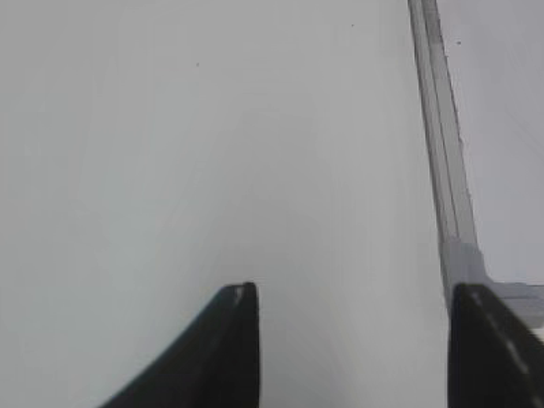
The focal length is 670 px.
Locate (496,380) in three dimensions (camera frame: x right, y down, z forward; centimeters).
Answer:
(3.0, 2.3, 8.8)

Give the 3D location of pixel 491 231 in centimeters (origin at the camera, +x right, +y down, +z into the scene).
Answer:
(12.6, 1.6, 38.0)

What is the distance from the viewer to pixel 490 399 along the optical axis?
3.60 inches

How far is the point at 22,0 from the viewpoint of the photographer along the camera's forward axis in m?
0.540

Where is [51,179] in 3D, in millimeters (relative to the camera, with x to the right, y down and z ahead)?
(-139, -16, 439)

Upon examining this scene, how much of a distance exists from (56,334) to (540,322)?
0.259 m

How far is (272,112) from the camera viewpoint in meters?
0.452

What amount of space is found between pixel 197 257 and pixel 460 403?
0.976 ft

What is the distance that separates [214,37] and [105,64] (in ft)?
0.264

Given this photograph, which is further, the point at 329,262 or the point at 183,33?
the point at 183,33

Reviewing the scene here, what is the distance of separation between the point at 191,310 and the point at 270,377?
0.059 m

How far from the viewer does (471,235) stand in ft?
1.241

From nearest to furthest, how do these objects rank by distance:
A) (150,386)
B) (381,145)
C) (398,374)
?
(150,386) → (398,374) → (381,145)

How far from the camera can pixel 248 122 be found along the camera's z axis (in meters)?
0.449

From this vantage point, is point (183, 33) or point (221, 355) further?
point (183, 33)

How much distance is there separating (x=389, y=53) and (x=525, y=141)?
0.118 metres

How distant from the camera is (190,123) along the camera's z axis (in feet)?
1.489

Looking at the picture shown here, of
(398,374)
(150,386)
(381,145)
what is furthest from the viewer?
(381,145)

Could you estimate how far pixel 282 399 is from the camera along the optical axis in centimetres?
34.8

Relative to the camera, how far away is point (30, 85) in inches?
19.16

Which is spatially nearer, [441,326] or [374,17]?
[441,326]

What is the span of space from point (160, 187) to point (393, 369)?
0.181 metres

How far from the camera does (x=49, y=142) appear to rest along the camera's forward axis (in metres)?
0.456
